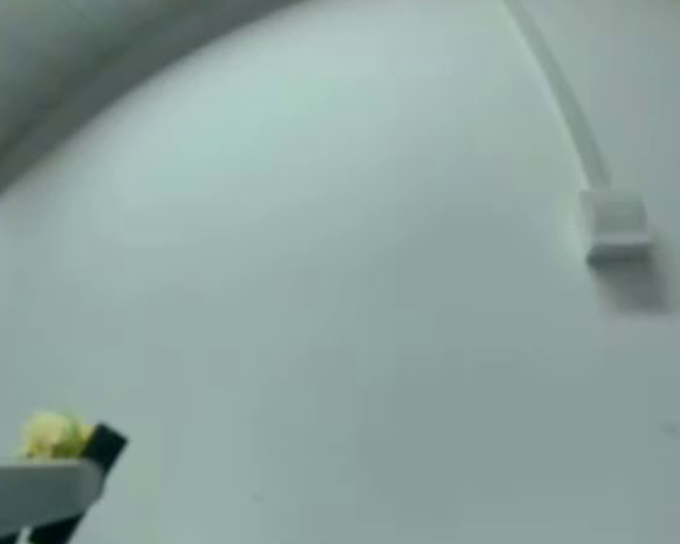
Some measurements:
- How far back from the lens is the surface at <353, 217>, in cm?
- 61.2 centimetres.
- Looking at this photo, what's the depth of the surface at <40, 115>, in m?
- 1.635 metres.
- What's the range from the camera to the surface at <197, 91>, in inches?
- 37.8 inches.
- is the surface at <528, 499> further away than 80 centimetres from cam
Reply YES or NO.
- NO.
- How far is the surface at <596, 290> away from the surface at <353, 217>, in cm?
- 36.9 centimetres.
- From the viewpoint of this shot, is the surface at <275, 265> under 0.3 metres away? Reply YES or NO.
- NO.
